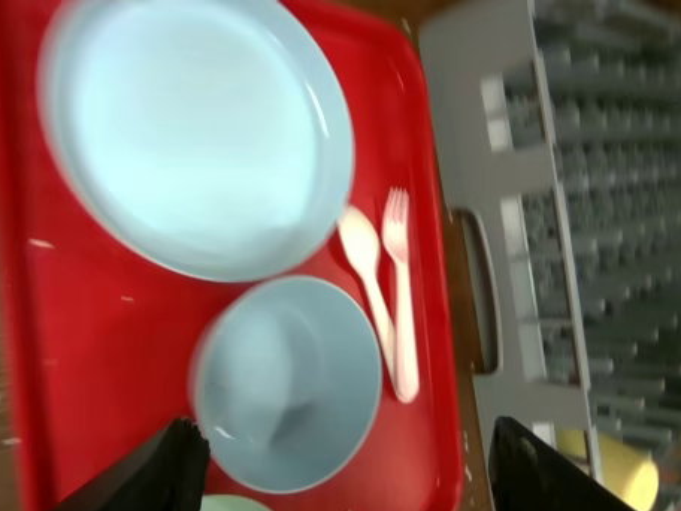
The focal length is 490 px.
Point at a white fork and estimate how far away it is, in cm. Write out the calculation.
Position in the image: (396, 209)
Edge pixels: (393, 188), (406, 402)
Apparent size = sqrt((406 - 393)^2 + (402 - 188)^2) = 214 px
Physical size: about 16.5 cm
Depth = focal length * physical size / apparent size = 490 * 16.5 / 214 = 37.8 cm
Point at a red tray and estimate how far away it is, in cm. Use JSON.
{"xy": [106, 316], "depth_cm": 25.6}
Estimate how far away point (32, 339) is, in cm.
23.4
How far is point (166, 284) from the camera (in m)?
0.276
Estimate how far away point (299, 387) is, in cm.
31.9
